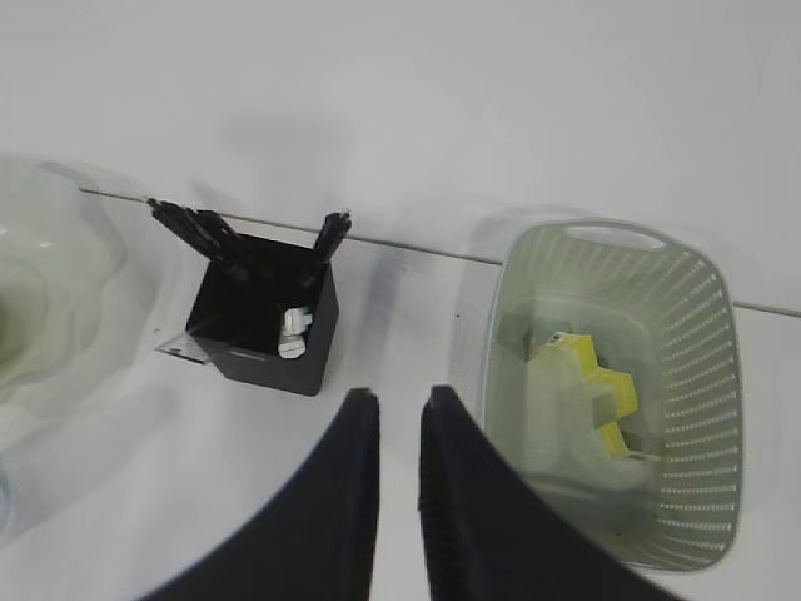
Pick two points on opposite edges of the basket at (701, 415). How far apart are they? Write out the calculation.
Actual size ~ 16.8 cm
Edge pixels: (483, 395), (741, 395)
Size in pixels = 741 - 483 = 258 px
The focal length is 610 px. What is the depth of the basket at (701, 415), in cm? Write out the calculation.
Distance from the camera = focal length * actual size / size in pixels = 610 * 16.8 / 258 = 39.7 cm
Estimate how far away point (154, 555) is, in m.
0.421
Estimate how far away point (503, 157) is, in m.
0.553
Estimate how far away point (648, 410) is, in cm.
46.3
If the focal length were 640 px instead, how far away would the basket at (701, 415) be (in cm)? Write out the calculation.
Distance from the camera = focal length * actual size / size in pixels = 640 * 16.8 / 258 = 41.7 cm
